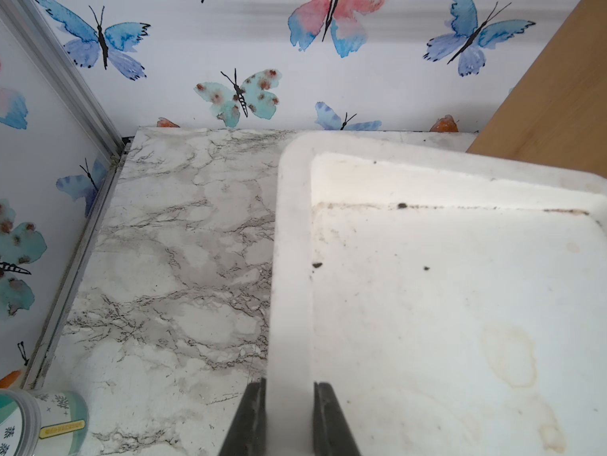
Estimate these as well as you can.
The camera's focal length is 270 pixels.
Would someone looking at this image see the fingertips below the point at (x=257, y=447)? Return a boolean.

False.

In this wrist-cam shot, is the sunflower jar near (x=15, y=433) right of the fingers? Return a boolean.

False

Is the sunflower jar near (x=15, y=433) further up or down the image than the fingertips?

The sunflower jar near (x=15, y=433) is further down in the image.

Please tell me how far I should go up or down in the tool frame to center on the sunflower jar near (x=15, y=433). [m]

It's 0.160 meters down in the gripper's frame.

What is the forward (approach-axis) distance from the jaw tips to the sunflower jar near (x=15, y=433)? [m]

It's 0.077 meters.

